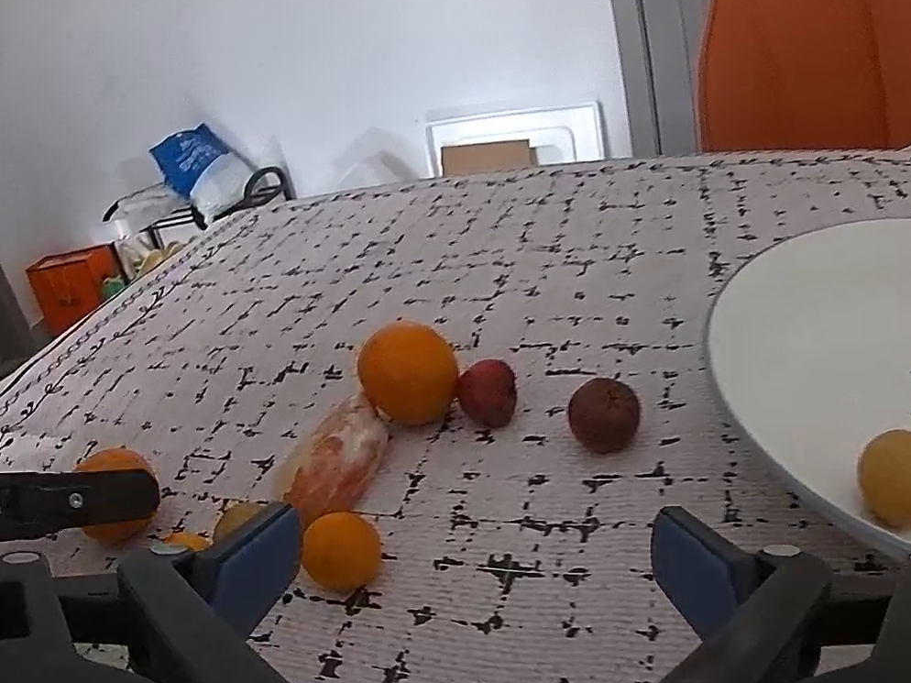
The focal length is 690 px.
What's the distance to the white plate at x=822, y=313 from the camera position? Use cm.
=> About 24.7 cm.
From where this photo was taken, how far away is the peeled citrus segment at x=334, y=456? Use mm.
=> Somewhere near 235 mm.
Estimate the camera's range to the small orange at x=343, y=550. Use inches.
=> Roughly 7.8 in.
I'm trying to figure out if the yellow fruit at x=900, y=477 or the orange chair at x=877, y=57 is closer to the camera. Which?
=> The yellow fruit, by the look of it.
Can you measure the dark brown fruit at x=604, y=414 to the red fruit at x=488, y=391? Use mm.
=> approx 47 mm
